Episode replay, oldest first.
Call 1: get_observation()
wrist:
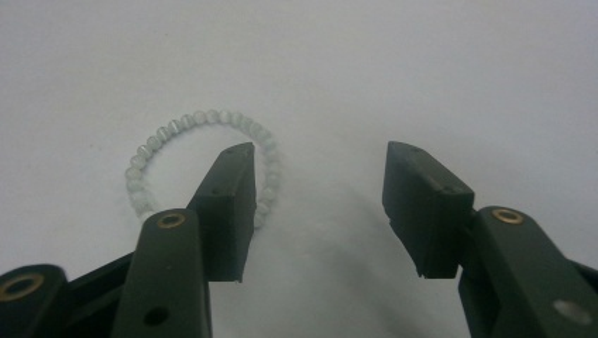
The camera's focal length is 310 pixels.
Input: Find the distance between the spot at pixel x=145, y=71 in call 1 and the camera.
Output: ~161 millimetres
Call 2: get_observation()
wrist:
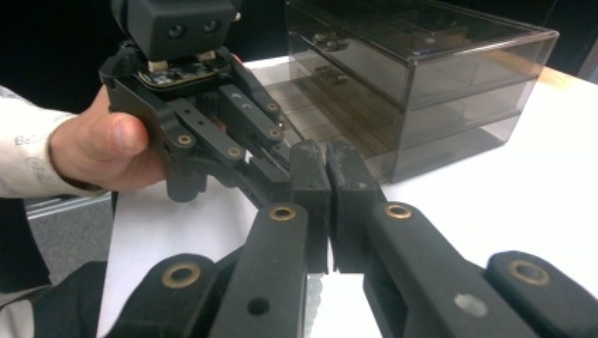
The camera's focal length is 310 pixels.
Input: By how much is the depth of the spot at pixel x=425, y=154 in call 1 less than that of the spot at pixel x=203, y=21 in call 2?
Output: 71 millimetres
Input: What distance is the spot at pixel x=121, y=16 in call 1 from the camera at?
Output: ~188 millimetres
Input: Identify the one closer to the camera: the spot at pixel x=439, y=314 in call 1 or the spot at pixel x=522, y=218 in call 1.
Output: the spot at pixel x=522, y=218 in call 1
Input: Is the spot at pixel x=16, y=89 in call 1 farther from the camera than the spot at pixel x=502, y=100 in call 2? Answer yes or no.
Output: no
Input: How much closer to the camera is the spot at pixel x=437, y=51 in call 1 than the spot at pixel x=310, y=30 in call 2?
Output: 146 millimetres
